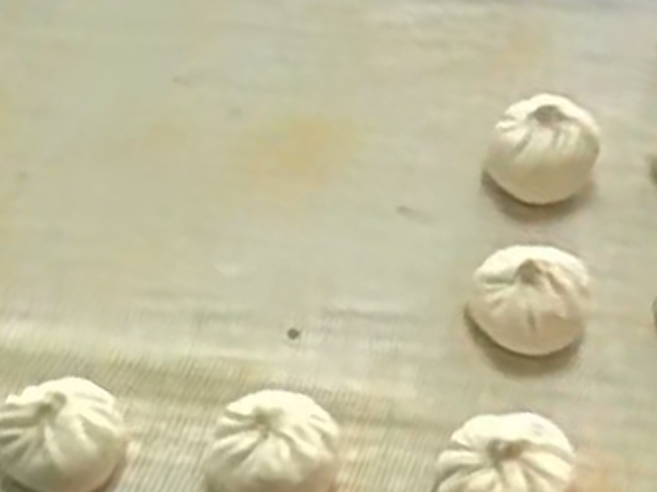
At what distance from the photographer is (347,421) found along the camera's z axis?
2.081 feet

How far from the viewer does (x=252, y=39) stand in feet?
2.587

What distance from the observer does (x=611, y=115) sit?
755 millimetres

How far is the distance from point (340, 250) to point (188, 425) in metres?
0.135

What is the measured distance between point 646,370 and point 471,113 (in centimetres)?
18.1

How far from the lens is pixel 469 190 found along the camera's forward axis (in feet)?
2.397

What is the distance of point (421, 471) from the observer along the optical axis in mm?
614

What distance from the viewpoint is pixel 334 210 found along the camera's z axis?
72.2cm

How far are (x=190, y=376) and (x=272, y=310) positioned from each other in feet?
0.183

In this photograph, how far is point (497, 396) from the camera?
64.7 centimetres

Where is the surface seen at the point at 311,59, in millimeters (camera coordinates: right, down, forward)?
(-10, -107, 777)

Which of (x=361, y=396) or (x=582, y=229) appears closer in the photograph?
(x=361, y=396)

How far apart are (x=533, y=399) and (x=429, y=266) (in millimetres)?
94

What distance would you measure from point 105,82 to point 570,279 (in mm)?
293

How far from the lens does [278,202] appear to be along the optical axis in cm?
72.3

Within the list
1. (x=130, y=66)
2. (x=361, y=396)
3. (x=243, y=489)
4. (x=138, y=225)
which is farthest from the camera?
(x=130, y=66)

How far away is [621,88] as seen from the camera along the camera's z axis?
0.771 m

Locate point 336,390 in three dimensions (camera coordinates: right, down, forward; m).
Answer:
(0.004, 0.068, 0.638)

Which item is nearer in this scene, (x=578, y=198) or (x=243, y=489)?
(x=243, y=489)

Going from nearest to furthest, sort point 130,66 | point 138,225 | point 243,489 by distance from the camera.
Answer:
point 243,489
point 138,225
point 130,66

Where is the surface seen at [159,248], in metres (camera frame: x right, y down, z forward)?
(-0.087, 0.001, 0.695)

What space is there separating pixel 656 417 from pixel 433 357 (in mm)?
107
